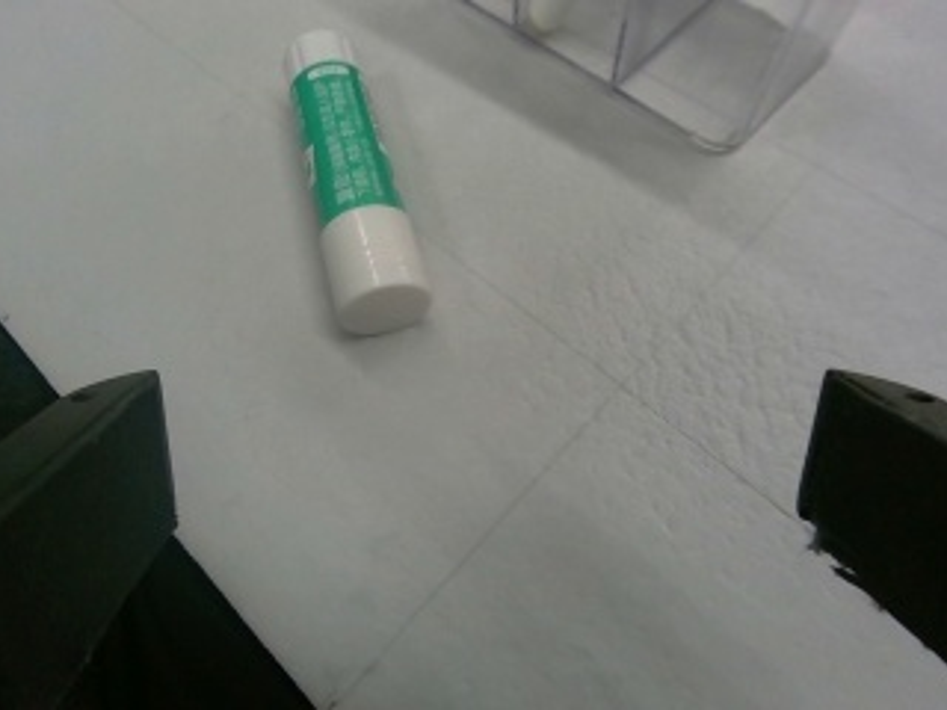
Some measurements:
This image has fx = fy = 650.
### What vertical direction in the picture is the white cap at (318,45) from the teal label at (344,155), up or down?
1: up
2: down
1

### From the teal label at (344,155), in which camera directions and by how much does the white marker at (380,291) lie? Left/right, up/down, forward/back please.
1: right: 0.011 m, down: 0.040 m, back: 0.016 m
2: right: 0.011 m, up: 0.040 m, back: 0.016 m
1

